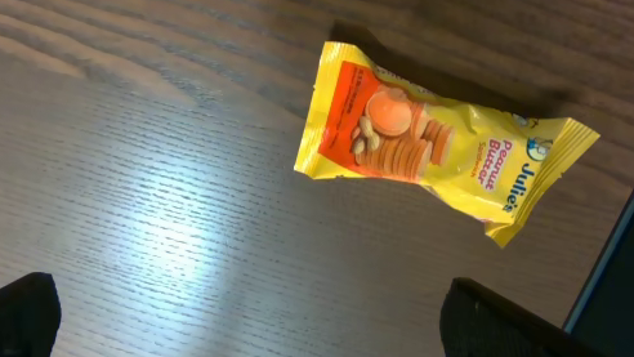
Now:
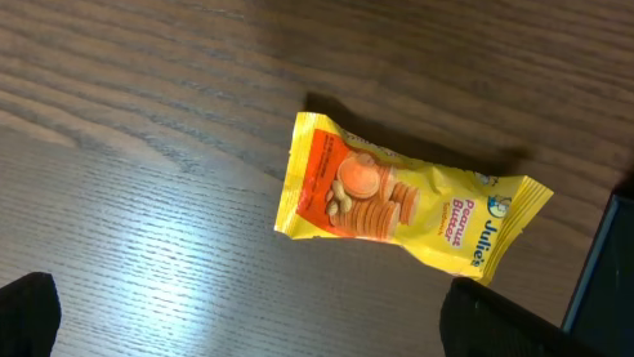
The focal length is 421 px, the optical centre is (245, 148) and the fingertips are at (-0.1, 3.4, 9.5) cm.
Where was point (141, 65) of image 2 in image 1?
out of view
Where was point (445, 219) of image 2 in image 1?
[479, 161]
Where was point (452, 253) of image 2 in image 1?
[484, 196]
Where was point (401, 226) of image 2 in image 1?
[432, 166]
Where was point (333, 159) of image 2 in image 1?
[361, 93]
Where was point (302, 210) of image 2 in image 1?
[324, 149]
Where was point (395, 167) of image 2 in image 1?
[428, 103]
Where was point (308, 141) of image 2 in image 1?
[335, 73]
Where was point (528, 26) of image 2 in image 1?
out of view
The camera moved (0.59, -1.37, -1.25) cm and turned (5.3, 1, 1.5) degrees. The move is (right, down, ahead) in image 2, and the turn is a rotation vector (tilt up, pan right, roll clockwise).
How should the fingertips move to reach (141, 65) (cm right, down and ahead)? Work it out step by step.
In image 1: out of view, so can't triangulate
Depth: about 22.3 cm
Right of the camera = (x - centre x) * depth / focal length = (141 - 245) * 22.3 / 421 = -5.5 cm
Down from the camera = (y - centre y) * depth / focal length = (65 - 148) * 22.3 / 421 = -4.4 cm
From the fingertips = (right, down, depth) - fingertips = (-5.5, -4.4, 22.3) - (-0.1, 3.4, 9.5) = (-5.4, -7.8, 12.8) cm
Between the fingers? no
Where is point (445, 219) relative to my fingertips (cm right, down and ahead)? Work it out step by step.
In image 1: (479, 161)
Lens distortion: small
Corrected for the turn = (479, 161) rotated by (-5.3, -1, -1.5) degrees = (472, 194)
Disparity in x = 472 - 445 = 27 px
Pixels from centre = 472 - 245 = 227 px
Depth = (focal length * move right - pixels from centre * move ahead) / disparity = (421 * 0.59 - 227 * (-1.25)) / 27 = (248.39 - (-283.75)) / 27 = 532.14 / 27 = 19.7 cm
Right of the camera = (x - centre x) * depth / focal length = (445 - 245) * 19.7 / 421 = 9.4 cm
Down from the camera = (y - centre y) * depth / focal length = (219 - 148) * 19.7 / 421 = 3.3 cm
From the fingertips = (right, down, depth) - fingertips = (9.4, 3.3, 19.7) - (-0.1, 3.4, 9.5) = (9.5, -0.1, 10.2) cm
Between the fingers? no
